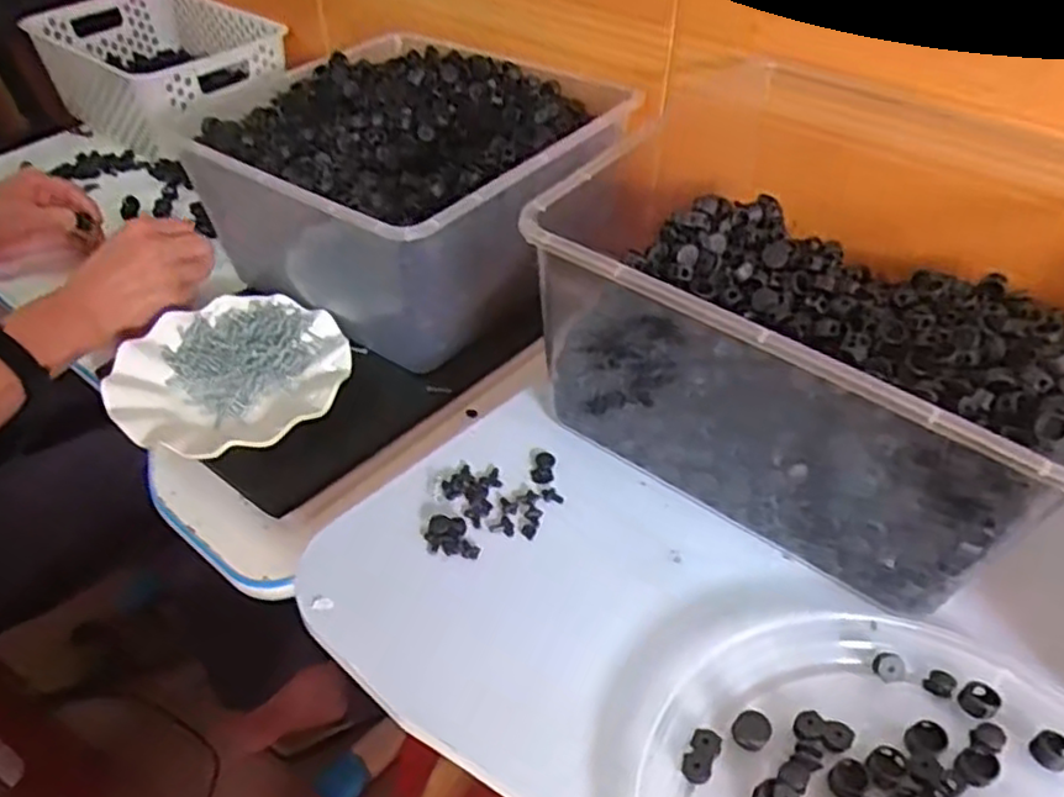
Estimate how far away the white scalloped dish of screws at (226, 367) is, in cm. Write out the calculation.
Edges: (106, 412), (347, 339)
Actual size ≈ 19.9 cm
Apparent size = √((347 - 106)² + (412 - 339)²) = 252 px
Focal length ≈ 810 px
Distance from the camera = focal length × actual size / apparent size = 810 × 19.9 / 252 = 64.0 cm
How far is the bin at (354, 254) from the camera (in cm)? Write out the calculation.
Edges: (183, 130), (626, 127)
Actual size ≈ 39.1 cm
Apparent size = √((626 - 183)² + (130 - 127)²) = 443 px
Distance from the camera = focal length × actual size / apparent size = 810 × 39.1 / 443 = 71.5 cm
